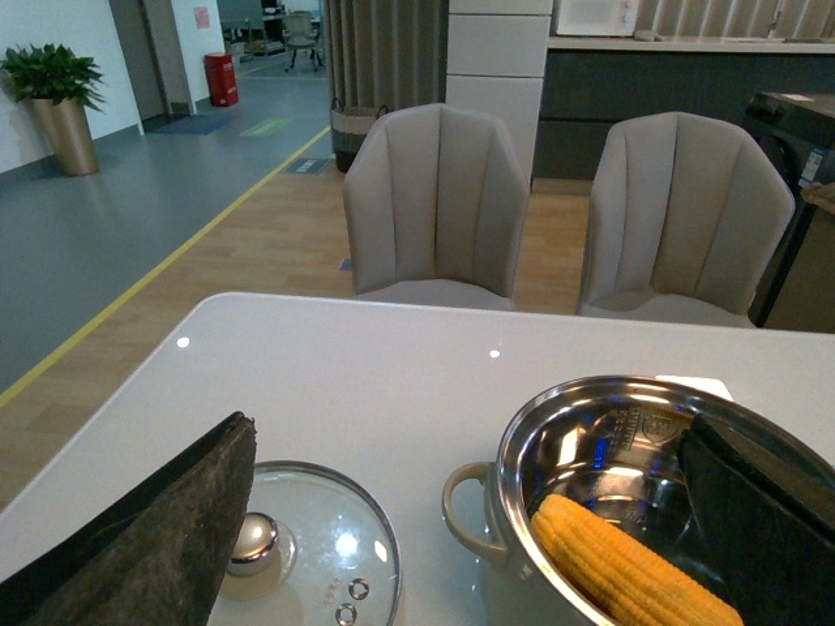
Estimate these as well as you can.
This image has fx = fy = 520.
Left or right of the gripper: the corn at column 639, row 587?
right

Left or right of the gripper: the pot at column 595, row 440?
right

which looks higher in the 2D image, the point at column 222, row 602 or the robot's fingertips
the robot's fingertips

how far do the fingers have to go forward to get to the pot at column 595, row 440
about 24.9 cm

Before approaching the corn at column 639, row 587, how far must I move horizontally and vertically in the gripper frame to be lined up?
12.4 cm to the right / 22.1 cm down

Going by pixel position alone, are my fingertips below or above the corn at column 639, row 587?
above

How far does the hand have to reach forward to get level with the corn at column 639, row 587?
about 10.9 cm

